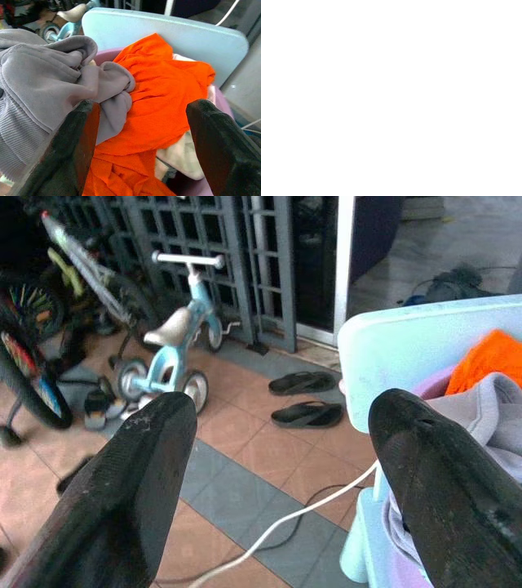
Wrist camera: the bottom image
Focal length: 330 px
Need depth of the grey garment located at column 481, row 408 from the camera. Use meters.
0.215
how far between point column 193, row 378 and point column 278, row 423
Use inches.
12.5
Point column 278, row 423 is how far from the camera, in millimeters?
1065
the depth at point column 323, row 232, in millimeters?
1101
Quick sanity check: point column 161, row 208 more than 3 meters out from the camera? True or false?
false
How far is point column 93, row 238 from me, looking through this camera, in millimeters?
1208
